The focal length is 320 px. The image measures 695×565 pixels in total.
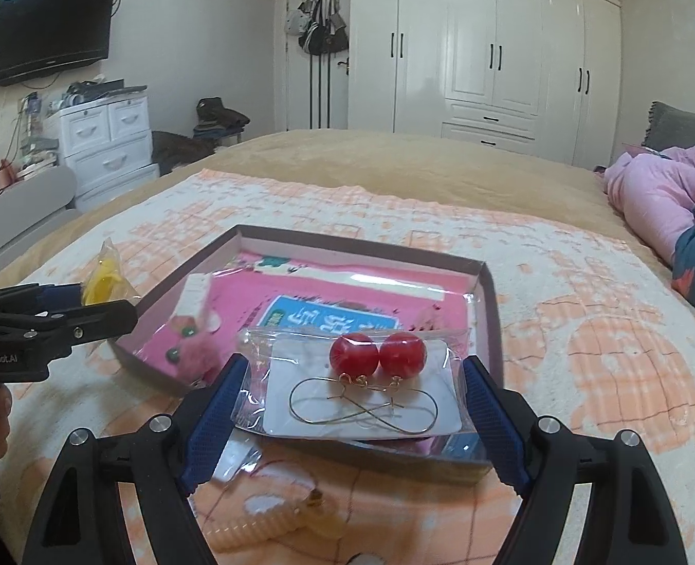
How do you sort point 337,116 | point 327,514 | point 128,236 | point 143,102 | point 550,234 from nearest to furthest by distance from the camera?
point 327,514 < point 128,236 < point 550,234 < point 143,102 < point 337,116

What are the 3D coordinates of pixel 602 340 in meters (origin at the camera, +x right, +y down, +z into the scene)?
(0.269, 0.062, 0.249)

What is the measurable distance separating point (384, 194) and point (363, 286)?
319 mm

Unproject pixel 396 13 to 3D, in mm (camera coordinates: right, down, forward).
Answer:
(376, -2139, 1811)

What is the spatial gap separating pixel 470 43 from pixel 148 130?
2327 mm

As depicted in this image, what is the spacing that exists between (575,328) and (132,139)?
5.872 feet

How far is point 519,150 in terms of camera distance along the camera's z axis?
2137mm

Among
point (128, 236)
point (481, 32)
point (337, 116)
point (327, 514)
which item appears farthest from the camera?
point (337, 116)

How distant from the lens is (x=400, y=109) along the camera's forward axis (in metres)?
2.271

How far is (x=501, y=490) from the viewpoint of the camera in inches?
5.84

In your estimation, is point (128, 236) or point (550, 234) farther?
point (550, 234)

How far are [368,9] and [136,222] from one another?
256.2cm

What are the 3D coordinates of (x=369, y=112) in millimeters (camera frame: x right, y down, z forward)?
(175, -1406, 2343)

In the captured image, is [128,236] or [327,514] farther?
[128,236]

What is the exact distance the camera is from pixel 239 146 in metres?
1.106

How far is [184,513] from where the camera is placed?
42 mm

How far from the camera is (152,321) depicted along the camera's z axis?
260 mm

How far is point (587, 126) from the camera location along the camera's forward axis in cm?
179.5

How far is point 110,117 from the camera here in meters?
1.020

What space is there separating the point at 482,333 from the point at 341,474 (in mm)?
169

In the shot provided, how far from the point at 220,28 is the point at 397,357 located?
9.607 feet

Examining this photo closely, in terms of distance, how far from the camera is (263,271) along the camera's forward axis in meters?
0.355

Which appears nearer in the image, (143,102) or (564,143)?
(143,102)
